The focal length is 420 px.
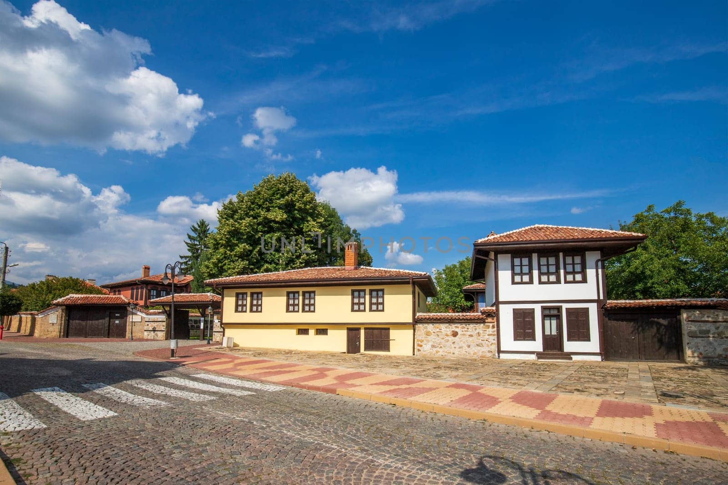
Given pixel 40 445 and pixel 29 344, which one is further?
pixel 29 344

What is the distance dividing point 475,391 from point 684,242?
68.6 ft

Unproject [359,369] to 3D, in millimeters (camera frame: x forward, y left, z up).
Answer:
(15695, 163, -4767)

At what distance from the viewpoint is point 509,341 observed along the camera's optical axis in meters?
20.2

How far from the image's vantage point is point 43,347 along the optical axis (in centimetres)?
2252

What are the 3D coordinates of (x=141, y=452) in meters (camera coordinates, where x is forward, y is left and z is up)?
(5.72, 3.05, -2.89)

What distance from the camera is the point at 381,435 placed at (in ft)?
23.1

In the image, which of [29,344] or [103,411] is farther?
[29,344]

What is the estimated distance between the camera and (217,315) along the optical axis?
106ft

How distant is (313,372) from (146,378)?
17.2 ft

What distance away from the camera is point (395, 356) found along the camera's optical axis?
21.1 metres

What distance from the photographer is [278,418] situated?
26.1 feet

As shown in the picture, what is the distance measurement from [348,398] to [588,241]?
47.1 ft

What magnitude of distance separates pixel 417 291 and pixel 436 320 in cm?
302

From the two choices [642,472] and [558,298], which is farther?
[558,298]

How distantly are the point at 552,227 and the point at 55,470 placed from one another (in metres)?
22.3

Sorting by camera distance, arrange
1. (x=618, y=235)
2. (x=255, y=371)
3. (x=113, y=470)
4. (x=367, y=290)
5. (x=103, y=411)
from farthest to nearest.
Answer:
1. (x=367, y=290)
2. (x=618, y=235)
3. (x=255, y=371)
4. (x=103, y=411)
5. (x=113, y=470)

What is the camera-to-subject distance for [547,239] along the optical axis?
19.7m

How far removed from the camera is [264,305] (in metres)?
24.7

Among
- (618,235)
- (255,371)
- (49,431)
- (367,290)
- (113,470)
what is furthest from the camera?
(367,290)

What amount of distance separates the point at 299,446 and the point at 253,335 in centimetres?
1963

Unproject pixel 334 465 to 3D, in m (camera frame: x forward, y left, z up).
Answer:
(5.54, 0.40, -2.97)

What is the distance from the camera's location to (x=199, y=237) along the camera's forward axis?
186ft
